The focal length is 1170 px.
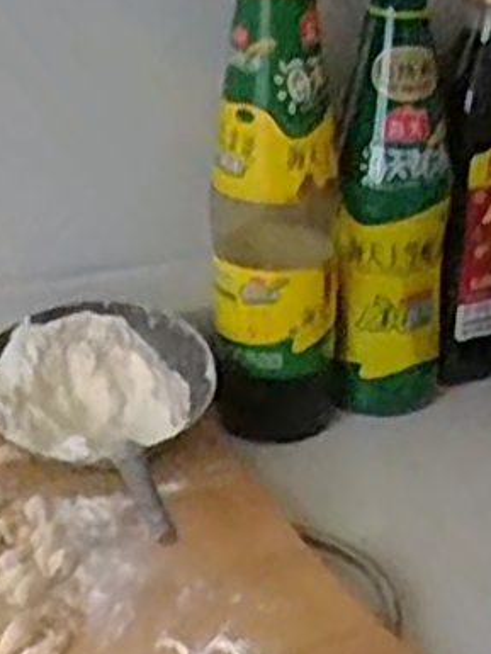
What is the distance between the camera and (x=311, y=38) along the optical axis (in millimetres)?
598

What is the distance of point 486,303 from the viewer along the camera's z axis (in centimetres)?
72.8

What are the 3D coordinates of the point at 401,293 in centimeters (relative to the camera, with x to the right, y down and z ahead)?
(8.9, -1.9, 66.8)

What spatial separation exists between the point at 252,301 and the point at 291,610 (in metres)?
0.20

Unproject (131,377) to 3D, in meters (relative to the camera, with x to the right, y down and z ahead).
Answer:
(-0.060, 0.028, 0.640)

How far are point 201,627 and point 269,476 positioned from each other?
155mm

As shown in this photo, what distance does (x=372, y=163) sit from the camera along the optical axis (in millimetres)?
642

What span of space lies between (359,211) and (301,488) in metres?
0.16

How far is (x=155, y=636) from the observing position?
477mm

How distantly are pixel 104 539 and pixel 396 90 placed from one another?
0.28m

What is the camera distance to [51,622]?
0.49 m

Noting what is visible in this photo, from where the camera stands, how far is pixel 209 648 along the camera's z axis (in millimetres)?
467

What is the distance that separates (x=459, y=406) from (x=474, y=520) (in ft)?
0.42

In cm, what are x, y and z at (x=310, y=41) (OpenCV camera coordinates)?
(3.3, -13.8, 59.9)

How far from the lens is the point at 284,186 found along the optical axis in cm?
60.6

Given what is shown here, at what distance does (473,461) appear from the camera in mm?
657

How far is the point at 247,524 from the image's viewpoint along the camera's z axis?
0.56m
